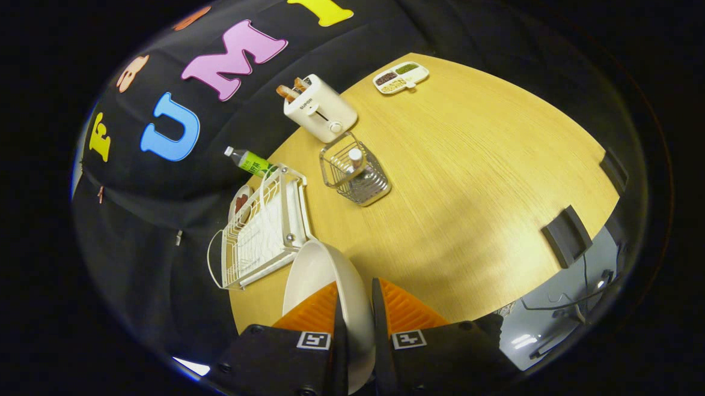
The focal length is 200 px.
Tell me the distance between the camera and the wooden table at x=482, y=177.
about 233 millimetres
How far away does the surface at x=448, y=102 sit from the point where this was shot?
about 312 millimetres
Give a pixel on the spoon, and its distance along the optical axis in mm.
I can't spot any spoon.
